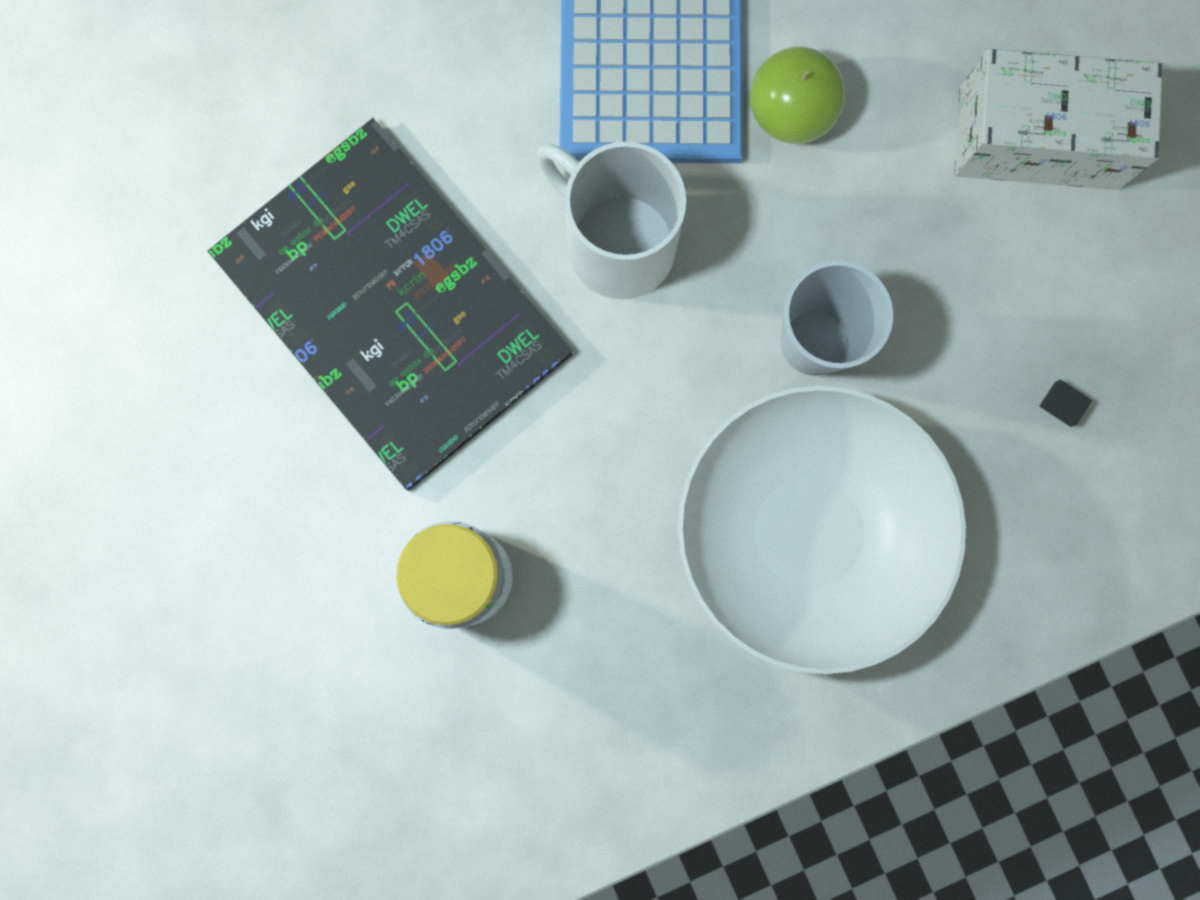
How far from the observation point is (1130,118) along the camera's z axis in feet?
2.899

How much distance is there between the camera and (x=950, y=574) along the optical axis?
87.1 cm

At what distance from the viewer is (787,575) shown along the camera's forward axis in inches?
36.10

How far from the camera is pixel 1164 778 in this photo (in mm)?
1830

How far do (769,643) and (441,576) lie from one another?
0.753 feet

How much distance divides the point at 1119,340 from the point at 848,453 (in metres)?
0.212

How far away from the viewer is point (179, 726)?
2.981 ft

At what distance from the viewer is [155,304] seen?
941mm

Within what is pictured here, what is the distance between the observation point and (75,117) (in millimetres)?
956

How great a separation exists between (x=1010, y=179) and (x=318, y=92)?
501mm

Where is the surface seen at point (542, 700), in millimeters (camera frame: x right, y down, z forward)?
(-39, 172, 911)

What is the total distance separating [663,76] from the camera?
0.942 metres

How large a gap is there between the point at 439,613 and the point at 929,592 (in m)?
0.327

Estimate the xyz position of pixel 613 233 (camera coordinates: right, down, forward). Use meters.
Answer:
(0.010, -0.154, 0.943)
